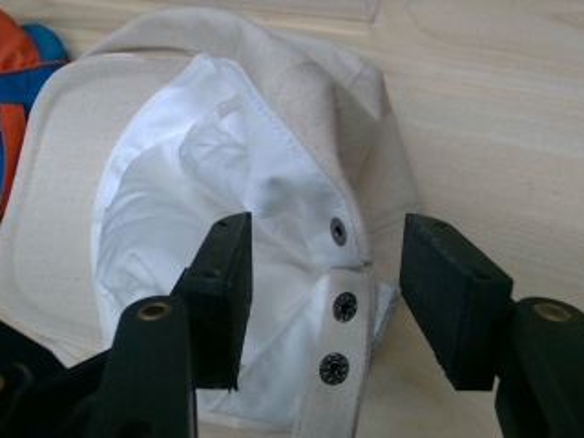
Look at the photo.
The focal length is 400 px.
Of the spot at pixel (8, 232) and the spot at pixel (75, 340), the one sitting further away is the spot at pixel (8, 232).
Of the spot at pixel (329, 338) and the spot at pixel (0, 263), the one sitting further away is the spot at pixel (0, 263).
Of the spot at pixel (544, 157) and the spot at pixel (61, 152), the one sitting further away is the spot at pixel (61, 152).
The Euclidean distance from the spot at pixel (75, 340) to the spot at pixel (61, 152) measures 12 cm.
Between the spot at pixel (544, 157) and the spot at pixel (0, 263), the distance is 33 cm.
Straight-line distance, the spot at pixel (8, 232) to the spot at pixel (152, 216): 16 cm.
